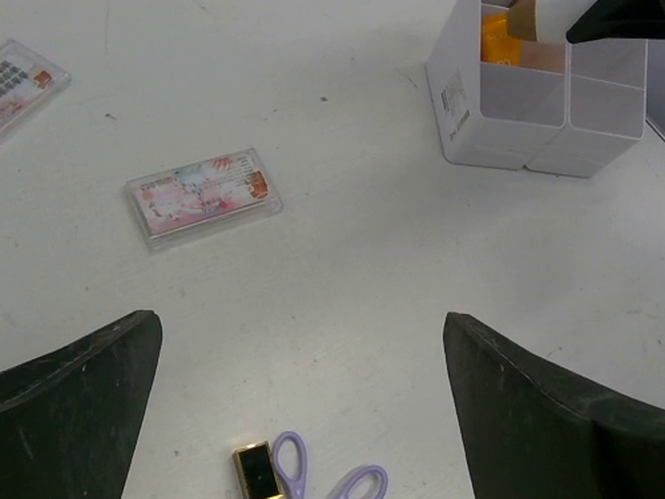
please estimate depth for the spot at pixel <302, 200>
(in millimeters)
473 millimeters

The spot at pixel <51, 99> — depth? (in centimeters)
44.9 centimeters

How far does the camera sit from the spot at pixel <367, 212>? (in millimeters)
486 millimeters

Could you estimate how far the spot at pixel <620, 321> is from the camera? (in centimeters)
50.7 centimeters

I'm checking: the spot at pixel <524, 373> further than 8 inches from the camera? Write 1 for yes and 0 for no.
0

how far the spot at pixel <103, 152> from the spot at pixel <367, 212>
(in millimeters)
237 millimeters

